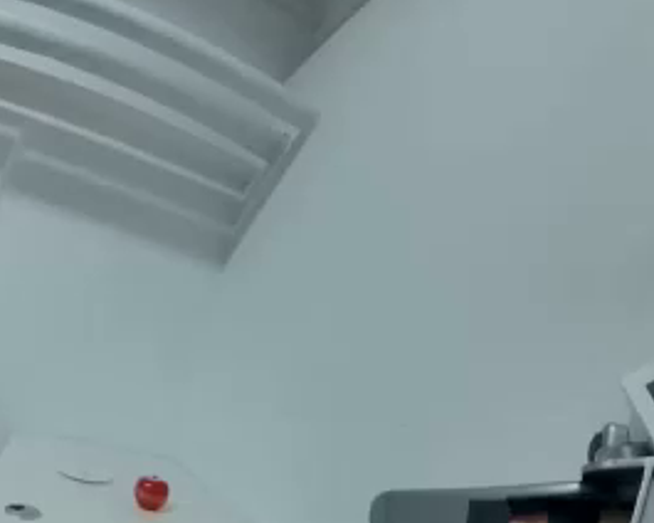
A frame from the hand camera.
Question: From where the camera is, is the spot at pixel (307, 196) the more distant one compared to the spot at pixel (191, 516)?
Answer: Yes.

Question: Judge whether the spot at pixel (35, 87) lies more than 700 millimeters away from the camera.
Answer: Yes.

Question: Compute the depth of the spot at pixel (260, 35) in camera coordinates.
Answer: 1689 millimeters.

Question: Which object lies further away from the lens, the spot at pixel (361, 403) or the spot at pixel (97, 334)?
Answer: The spot at pixel (97, 334).

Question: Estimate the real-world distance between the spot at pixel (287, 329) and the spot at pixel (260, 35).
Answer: 1412 millimeters.

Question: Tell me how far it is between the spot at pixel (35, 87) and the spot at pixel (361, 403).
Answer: 1582 millimeters.

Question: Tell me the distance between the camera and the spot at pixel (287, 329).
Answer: 1019 millimeters.

